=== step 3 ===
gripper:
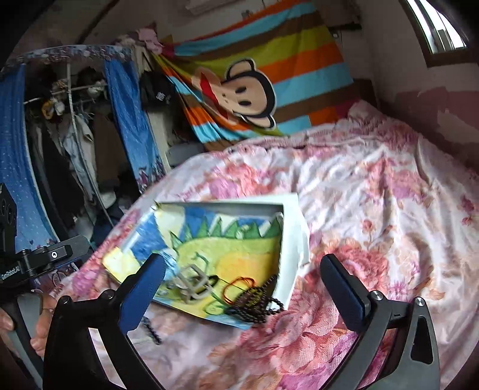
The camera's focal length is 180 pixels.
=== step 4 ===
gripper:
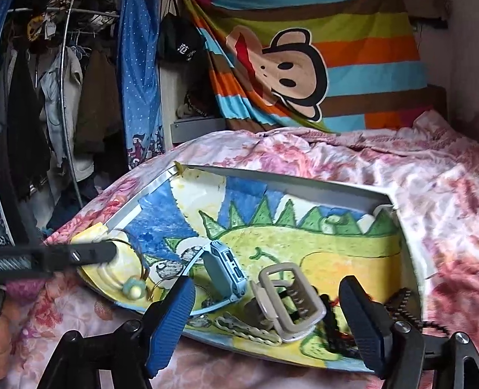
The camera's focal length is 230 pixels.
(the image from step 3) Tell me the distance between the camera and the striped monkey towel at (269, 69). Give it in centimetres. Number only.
122.6
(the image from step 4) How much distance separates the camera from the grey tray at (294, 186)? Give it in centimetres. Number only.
33.9
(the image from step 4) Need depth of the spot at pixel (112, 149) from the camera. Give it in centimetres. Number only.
105.0
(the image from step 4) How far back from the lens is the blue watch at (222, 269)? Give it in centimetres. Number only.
18.3
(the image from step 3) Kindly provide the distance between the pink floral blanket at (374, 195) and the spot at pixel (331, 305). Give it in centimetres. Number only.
35.7
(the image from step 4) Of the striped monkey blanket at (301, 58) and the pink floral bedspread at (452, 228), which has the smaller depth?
pink floral bedspread
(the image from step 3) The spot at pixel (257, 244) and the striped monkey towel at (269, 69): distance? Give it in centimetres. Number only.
149.2
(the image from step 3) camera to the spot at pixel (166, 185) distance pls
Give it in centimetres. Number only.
64.8
